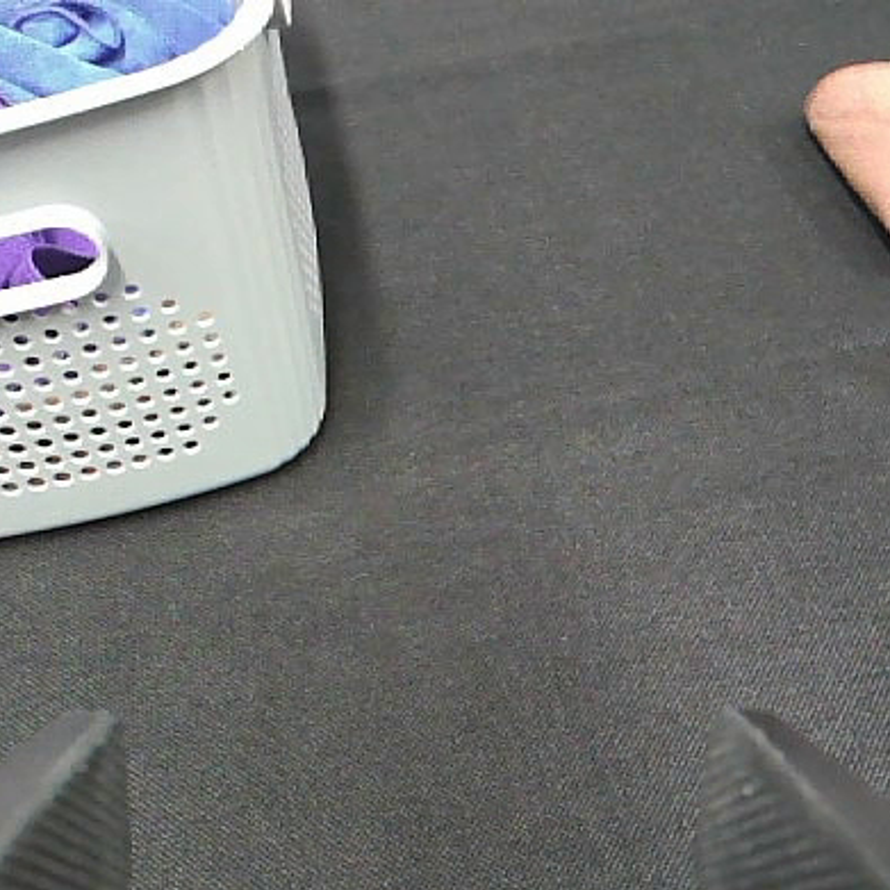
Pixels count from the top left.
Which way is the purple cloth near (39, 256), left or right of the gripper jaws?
Left
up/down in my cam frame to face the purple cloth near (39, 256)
Up
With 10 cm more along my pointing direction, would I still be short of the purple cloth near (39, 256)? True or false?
True
